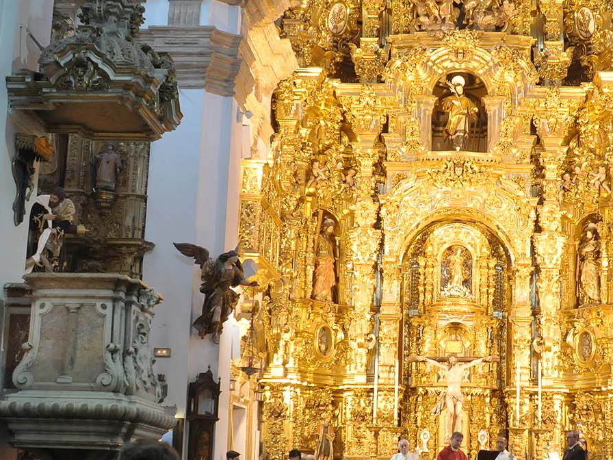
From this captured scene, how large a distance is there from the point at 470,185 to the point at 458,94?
1966mm

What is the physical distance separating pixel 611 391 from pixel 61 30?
49.1 feet

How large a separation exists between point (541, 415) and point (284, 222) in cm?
642

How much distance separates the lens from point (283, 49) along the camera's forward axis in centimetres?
2193

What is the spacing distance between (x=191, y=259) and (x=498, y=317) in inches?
361

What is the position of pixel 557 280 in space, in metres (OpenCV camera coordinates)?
(5.16, 1.02, 23.68)

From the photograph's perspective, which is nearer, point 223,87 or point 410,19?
point 223,87

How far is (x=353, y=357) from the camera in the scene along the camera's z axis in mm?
23798

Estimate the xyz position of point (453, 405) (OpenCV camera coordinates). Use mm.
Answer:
(2948, 3515, 23172)

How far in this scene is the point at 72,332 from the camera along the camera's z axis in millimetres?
8329

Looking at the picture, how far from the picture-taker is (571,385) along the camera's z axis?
914 inches

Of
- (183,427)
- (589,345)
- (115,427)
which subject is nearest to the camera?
(115,427)

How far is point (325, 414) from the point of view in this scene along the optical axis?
77.1ft

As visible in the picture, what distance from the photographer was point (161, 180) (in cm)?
1743

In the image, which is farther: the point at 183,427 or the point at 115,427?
the point at 183,427

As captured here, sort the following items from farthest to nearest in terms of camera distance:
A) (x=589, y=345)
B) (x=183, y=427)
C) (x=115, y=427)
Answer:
(x=589, y=345), (x=183, y=427), (x=115, y=427)

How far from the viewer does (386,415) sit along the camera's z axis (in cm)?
2330

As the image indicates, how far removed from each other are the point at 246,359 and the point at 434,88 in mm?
8041

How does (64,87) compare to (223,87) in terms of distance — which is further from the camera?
(223,87)

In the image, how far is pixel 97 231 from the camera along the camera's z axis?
17.6 metres

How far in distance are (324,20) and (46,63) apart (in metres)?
15.5

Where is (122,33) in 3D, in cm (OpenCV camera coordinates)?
(-140, -150, 938)

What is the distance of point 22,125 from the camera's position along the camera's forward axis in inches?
380
